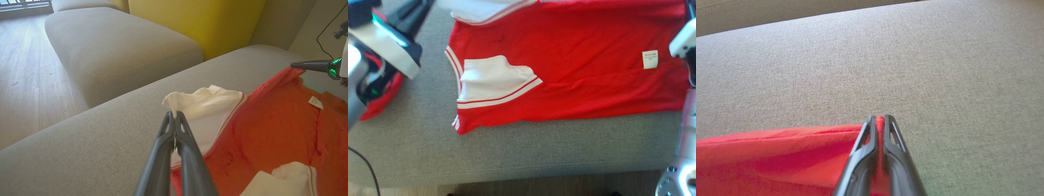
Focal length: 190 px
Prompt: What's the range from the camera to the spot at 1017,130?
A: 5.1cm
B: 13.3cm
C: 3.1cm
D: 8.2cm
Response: B

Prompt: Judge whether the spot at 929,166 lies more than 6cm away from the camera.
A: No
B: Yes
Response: B

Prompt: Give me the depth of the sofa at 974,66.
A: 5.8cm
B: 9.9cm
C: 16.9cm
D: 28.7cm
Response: C

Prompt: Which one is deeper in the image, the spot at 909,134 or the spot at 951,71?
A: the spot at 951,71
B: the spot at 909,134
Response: A

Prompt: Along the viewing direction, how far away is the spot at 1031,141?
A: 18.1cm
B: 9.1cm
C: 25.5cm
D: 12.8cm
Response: D

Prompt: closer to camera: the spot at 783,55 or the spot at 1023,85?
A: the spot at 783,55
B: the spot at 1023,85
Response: B

